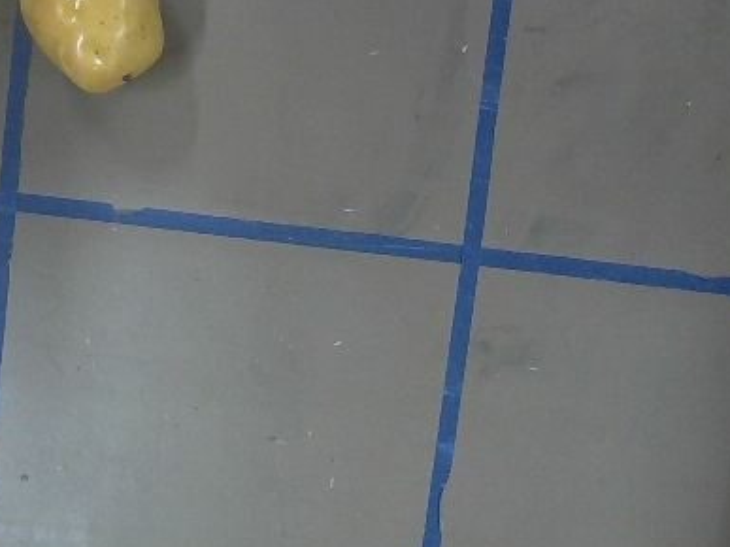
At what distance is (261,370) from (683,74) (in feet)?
0.88

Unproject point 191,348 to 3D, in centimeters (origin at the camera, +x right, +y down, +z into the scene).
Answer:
(-9.2, 3.9, 45.8)

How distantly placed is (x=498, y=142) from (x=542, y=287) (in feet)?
0.26

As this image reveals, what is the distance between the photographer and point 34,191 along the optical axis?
0.45 metres

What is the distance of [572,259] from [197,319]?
0.658 ft

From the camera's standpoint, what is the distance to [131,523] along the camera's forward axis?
45.9 centimetres

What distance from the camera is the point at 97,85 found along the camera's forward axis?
0.42 metres

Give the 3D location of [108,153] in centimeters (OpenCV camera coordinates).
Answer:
(-13.3, -6.2, 45.5)

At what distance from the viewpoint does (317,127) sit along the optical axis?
460mm

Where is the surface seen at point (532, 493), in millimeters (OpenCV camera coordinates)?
(91, 119, 470)

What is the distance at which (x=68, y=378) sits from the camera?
45.5 cm

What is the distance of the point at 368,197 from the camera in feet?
1.51

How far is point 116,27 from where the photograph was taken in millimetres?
413

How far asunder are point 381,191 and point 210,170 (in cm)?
9.0

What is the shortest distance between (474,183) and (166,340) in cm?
18.1

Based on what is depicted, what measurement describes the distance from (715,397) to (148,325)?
30.6cm

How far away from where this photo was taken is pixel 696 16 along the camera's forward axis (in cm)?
46.8

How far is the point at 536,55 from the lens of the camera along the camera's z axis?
46.4 cm
